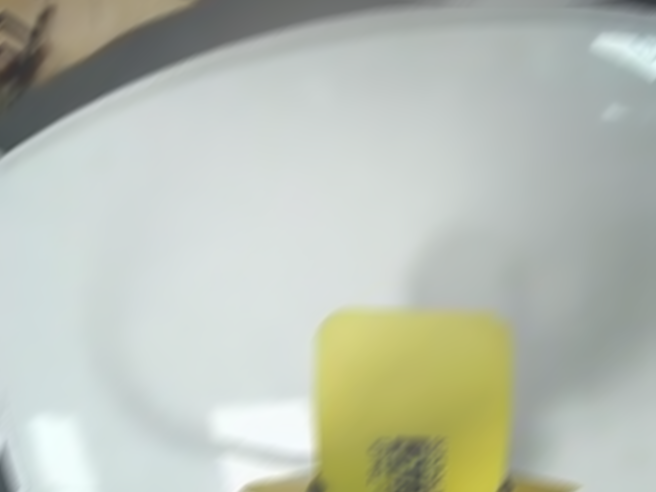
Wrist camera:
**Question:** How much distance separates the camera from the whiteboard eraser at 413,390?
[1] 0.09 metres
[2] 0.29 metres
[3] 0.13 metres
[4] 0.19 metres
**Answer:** 1

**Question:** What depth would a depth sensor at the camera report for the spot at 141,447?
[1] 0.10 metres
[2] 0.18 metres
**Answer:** 2

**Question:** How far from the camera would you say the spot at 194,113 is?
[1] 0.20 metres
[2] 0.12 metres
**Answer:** 1

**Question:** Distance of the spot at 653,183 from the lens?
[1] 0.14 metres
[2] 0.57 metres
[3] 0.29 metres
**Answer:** 1

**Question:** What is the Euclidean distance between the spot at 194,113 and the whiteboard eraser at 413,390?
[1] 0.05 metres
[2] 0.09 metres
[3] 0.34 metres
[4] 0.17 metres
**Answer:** 4

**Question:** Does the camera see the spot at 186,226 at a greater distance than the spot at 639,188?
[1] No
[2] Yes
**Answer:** 2

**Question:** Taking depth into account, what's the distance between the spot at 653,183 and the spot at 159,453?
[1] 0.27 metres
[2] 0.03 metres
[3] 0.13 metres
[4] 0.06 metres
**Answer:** 1

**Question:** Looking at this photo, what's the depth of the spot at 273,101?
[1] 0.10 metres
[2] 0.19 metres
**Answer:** 2

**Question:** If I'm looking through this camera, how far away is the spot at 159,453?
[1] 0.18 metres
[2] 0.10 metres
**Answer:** 1

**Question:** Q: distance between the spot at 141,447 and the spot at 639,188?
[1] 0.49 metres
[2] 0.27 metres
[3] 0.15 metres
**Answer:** 2

